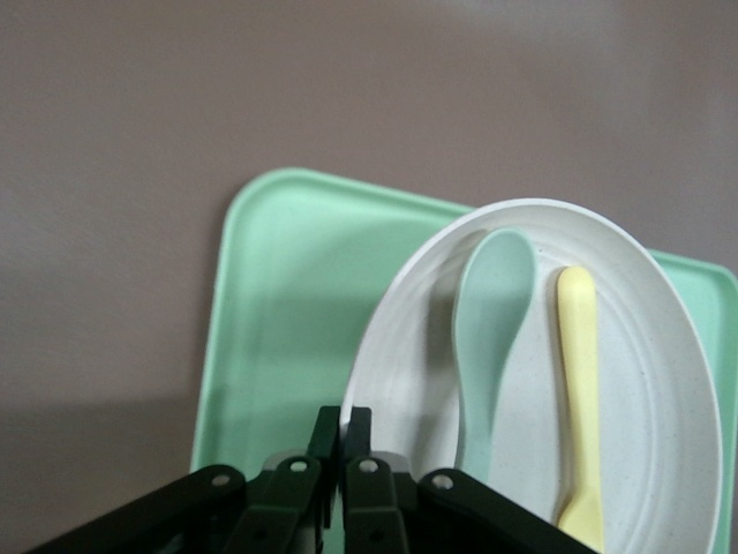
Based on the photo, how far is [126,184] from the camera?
0.643 feet

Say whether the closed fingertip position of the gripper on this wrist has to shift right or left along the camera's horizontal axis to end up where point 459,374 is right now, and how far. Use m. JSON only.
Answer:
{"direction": "right", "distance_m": 0.046}

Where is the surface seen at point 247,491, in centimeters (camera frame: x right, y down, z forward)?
(-3.2, 5.3, 11.3)

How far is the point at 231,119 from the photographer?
213mm

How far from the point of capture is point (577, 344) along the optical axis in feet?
0.689

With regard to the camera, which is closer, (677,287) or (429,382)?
(429,382)

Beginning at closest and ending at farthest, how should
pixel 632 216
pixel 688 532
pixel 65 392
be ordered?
pixel 65 392, pixel 688 532, pixel 632 216

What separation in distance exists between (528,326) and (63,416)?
208 millimetres

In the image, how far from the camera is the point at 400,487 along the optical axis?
0.392 ft

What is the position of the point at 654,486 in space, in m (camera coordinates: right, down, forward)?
(0.142, 0.103, 0.223)

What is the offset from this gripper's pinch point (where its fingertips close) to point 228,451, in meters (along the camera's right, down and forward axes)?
(-0.056, 0.017, 0.042)

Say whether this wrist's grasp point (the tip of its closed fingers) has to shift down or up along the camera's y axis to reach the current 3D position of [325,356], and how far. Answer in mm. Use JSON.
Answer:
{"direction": "up", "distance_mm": 25}

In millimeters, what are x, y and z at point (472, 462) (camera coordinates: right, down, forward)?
(41, 74, 182)

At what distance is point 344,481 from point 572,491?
0.477ft

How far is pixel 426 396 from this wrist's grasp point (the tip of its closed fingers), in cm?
4.2

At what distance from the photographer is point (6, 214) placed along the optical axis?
0.180 m

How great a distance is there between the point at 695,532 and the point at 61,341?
30.3 centimetres

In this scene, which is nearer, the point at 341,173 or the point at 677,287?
the point at 341,173

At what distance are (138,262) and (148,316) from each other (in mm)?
24

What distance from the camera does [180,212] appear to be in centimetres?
20.4

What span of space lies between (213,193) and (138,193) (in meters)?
0.032

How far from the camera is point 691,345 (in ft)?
0.725

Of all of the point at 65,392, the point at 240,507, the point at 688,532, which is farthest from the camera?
the point at 688,532

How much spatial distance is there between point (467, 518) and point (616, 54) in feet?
1.072

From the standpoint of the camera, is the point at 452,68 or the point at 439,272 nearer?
the point at 439,272

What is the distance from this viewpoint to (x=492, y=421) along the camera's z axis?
0.619 ft

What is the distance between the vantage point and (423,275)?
18.4cm
